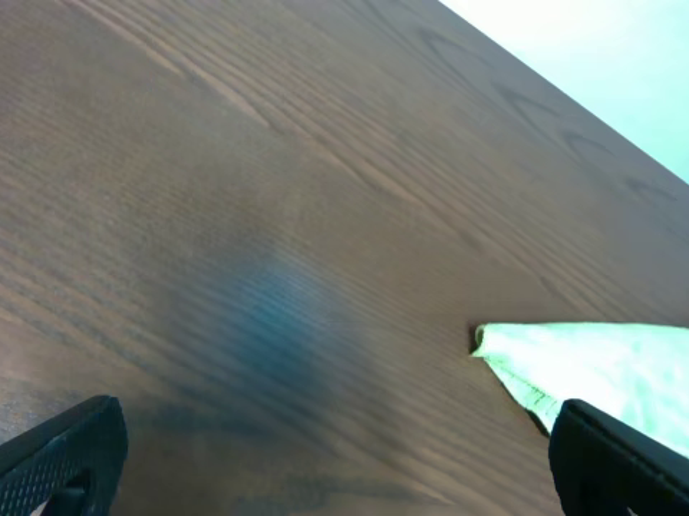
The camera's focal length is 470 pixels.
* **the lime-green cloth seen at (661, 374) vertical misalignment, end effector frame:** down: 18cm
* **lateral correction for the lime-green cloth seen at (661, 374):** right
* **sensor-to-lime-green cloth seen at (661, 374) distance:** 37cm
